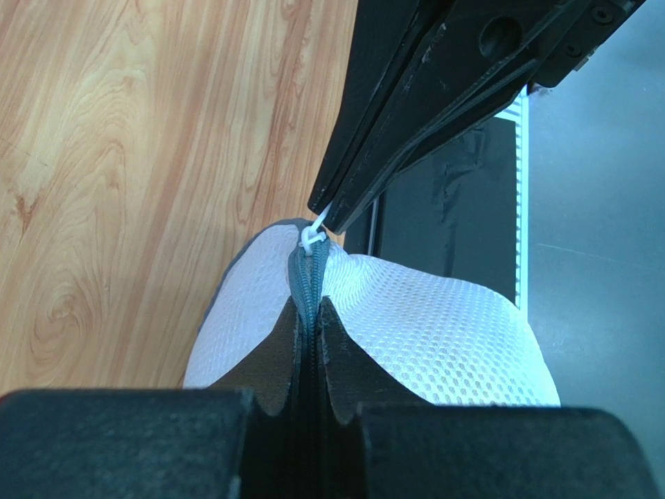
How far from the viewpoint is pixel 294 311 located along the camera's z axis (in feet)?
0.423

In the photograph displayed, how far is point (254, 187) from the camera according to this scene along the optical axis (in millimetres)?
314

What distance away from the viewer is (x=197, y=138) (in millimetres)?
309

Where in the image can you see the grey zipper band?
(309, 276)

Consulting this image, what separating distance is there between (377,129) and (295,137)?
0.715 ft

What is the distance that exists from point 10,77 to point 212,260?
17.4 cm

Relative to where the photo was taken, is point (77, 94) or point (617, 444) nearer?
point (617, 444)

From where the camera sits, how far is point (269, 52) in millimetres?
346

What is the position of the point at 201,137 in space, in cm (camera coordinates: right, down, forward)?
(-9.2, -7.8, 31.0)

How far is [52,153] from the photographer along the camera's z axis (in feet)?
0.903

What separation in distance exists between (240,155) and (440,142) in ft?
0.625

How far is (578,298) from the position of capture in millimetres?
377

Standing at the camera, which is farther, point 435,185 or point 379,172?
point 435,185

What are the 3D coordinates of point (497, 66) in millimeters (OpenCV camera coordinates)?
(37, -41, 104)

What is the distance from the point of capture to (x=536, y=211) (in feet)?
1.268

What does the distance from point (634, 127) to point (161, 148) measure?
44.6cm

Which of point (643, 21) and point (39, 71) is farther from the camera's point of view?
point (643, 21)

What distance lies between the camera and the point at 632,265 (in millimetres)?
406
